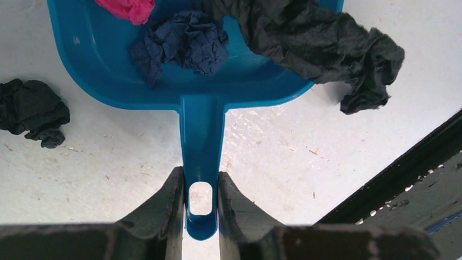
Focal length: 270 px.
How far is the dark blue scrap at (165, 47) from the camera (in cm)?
12.3
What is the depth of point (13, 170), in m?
0.175
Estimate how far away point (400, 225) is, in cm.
22.9
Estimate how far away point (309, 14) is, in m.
0.094
